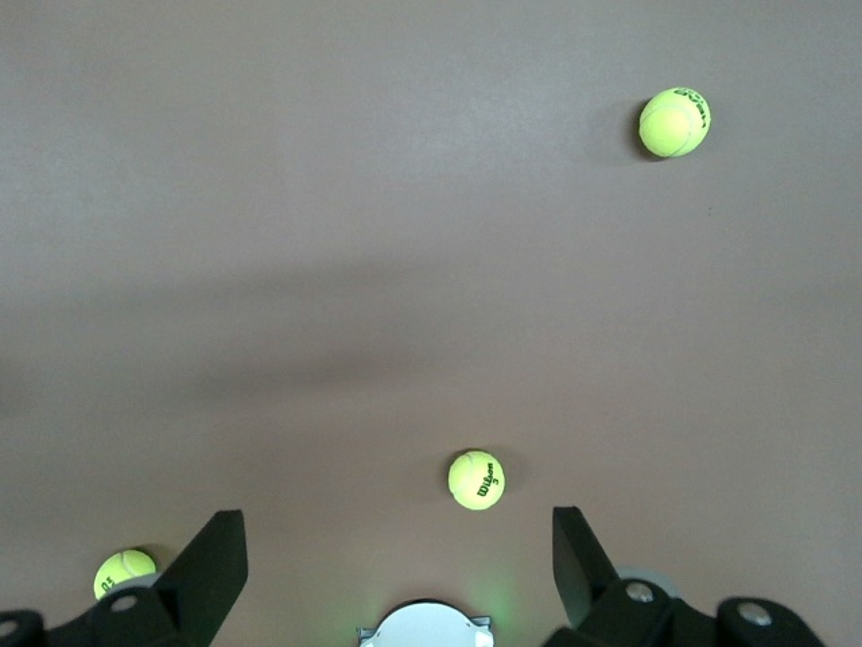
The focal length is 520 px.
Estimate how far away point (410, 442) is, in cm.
64.9
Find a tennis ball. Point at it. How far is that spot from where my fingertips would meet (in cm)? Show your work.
Where the fingertips would meet: pixel (400, 515), depth ≈ 16.4 cm
Tennis ball: pixel (675, 117), depth ≈ 50.3 cm
Ahead = object depth - fingertip depth = 50.3 - 16.4 = 33.9 cm
Right of the fingertips ≈ 24.5 cm
Down from the fingertips ≈ -26.2 cm
Distance = √(ahead² + right² + down²) = √(33.9² + 24.5² + (-26.2)²) = 49.4 cm
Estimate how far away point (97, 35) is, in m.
0.52
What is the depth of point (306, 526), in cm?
67.6
